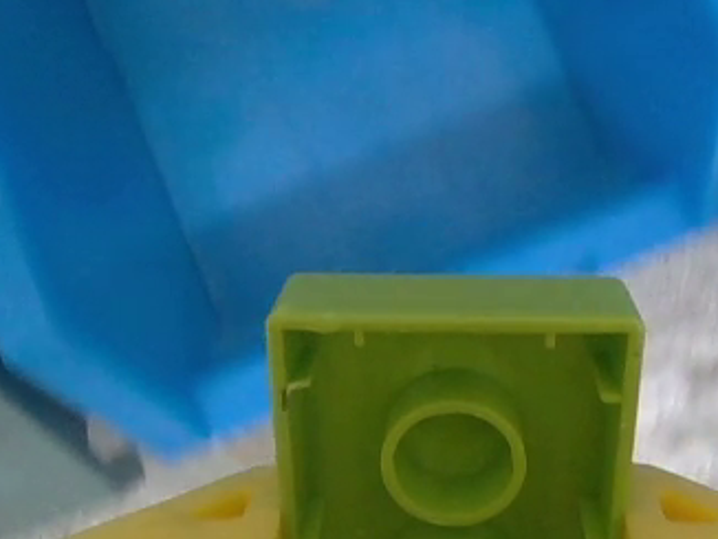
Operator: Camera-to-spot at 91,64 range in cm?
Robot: It's 24.3cm away.
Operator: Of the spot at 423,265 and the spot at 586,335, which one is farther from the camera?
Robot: Farther: the spot at 423,265
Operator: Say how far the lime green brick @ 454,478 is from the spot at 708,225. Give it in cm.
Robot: 14.7cm
